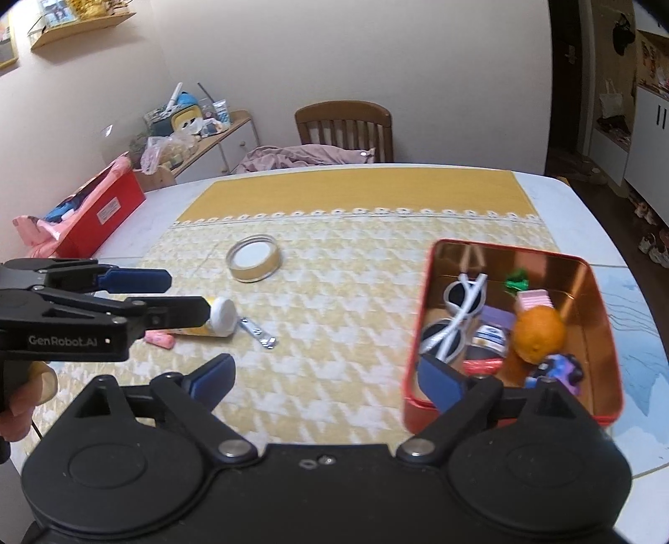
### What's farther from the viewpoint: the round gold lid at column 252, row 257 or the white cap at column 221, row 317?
the round gold lid

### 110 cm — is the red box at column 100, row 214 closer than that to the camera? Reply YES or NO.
YES

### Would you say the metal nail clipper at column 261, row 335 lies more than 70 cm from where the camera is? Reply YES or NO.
NO

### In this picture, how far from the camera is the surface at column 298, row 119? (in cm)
115.5 cm

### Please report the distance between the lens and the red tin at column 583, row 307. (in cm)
24.7 cm

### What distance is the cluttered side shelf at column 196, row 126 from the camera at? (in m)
1.010 m

